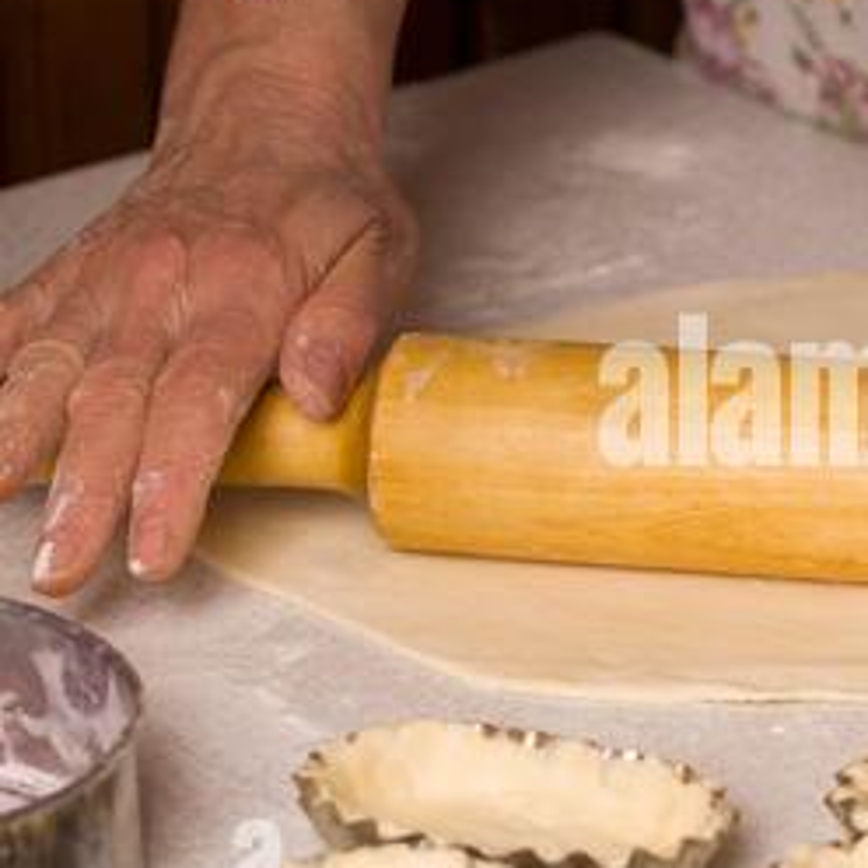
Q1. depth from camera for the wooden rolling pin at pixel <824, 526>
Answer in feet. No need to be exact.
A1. 4

